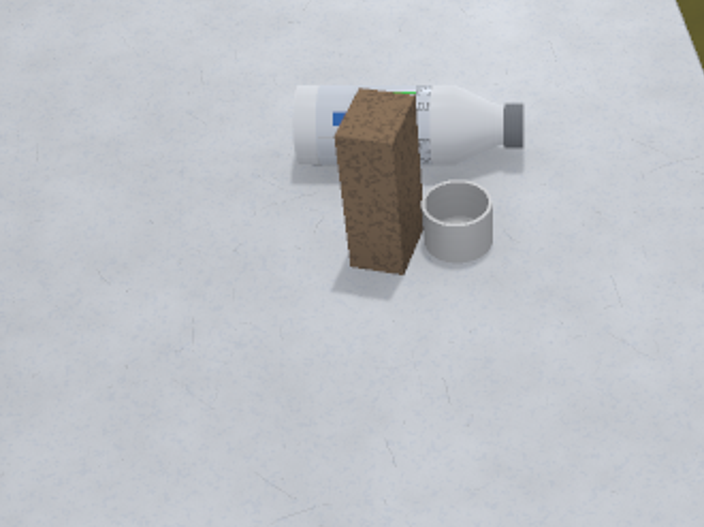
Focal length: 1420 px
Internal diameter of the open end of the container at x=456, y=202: 40 millimetres
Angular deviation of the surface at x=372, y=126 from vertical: 90 deg
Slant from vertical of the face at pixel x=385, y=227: 0 deg
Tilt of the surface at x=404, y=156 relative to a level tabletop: 90 deg
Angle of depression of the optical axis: 43 deg
